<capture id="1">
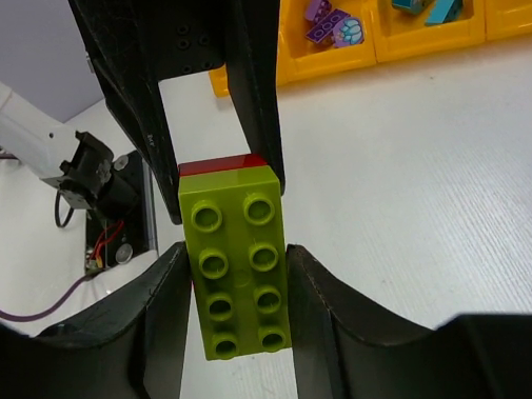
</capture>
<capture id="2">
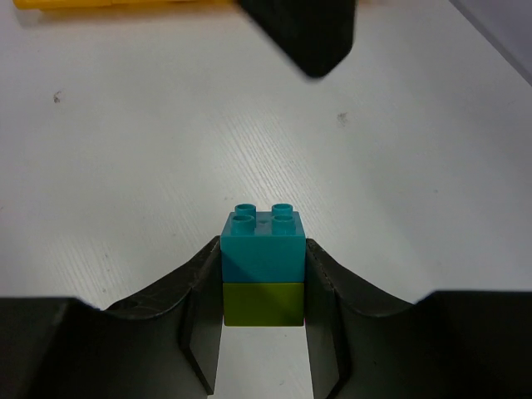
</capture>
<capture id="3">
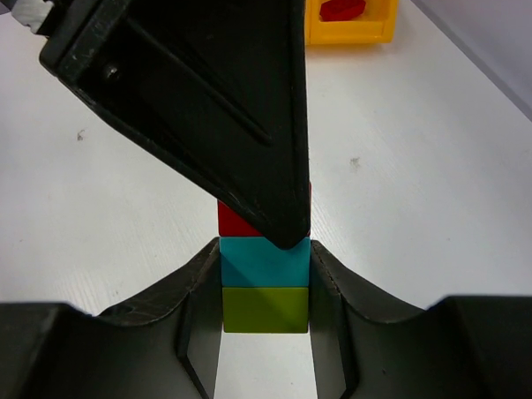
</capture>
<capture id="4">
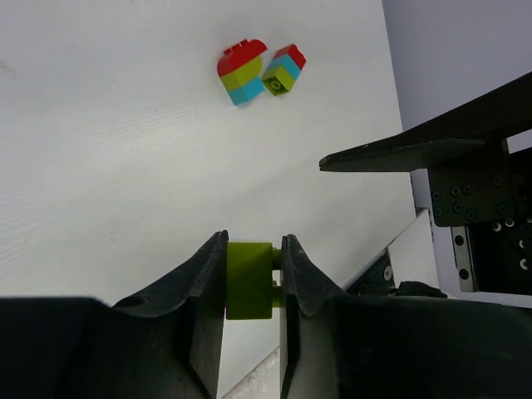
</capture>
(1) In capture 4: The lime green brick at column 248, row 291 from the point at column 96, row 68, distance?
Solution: ~28.9 cm
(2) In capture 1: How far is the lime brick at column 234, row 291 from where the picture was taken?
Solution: ~13.8 cm
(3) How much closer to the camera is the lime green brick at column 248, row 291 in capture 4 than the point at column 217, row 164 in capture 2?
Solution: 25.3 cm
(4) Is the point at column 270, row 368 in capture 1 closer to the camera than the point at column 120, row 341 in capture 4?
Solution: no
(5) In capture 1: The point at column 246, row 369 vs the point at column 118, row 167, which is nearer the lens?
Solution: the point at column 246, row 369
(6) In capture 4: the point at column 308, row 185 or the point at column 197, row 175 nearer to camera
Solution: the point at column 197, row 175
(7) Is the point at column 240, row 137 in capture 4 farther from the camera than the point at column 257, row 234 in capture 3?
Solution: yes
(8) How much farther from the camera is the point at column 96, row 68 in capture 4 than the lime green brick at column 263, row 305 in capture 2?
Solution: 18.2 cm
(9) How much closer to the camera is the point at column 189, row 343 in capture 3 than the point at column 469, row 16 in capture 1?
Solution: 41.3 cm
